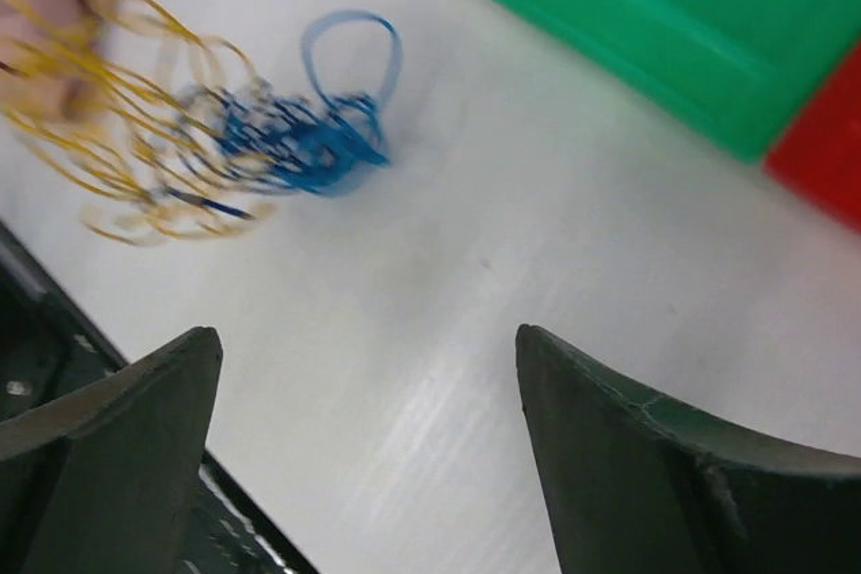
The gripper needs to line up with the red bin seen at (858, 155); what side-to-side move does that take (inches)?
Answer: right 5.2
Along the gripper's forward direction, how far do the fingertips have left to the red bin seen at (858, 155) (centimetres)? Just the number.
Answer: 4.2
